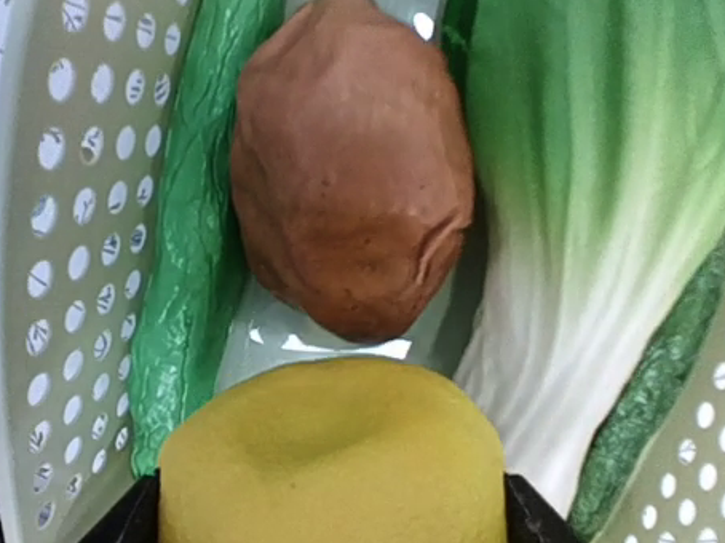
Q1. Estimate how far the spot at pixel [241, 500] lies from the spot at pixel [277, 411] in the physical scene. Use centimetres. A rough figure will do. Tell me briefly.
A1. Roughly 2 cm in a straight line.

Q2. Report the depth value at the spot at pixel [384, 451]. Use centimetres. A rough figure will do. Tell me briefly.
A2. Roughly 8 cm from the viewpoint.

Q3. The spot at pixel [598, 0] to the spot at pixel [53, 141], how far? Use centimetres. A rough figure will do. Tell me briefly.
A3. I'd say 12 cm.

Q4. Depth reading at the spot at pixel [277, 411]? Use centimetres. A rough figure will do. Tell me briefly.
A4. Approximately 9 cm.

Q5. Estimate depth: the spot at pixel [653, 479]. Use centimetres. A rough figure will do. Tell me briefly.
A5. About 17 cm.

